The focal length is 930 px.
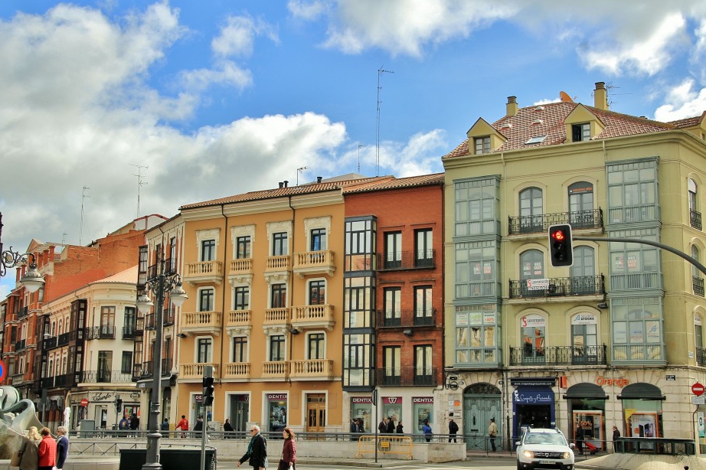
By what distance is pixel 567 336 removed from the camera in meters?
43.4

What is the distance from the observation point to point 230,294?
2078 inches

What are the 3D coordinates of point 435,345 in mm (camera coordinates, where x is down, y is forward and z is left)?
(5550, 46590, -4129)

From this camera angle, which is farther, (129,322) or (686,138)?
(129,322)

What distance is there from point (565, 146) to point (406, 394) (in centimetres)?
1455

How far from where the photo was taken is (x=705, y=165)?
1776 inches

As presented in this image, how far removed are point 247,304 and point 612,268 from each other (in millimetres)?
20385

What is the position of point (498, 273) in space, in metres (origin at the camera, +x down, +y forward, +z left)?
(1.89, 45.44, -7.14)

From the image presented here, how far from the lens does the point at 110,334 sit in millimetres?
64750

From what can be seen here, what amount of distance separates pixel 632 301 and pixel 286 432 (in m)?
24.8

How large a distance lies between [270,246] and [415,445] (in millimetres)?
18884

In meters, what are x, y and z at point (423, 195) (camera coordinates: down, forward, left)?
(-2.05, 48.46, -3.65)

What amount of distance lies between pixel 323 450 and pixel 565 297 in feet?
45.0

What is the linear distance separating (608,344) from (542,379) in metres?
3.47

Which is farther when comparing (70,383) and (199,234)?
(70,383)

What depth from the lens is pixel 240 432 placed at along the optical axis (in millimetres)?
40033

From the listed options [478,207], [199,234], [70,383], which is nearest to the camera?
[478,207]

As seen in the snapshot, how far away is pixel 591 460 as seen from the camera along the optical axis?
34444 mm

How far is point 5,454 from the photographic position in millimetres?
27380

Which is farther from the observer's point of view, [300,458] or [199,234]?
[199,234]

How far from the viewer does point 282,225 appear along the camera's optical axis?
171ft

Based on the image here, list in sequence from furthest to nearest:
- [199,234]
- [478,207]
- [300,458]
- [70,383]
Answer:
[70,383] > [199,234] > [478,207] > [300,458]

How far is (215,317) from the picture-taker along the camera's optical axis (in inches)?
2059
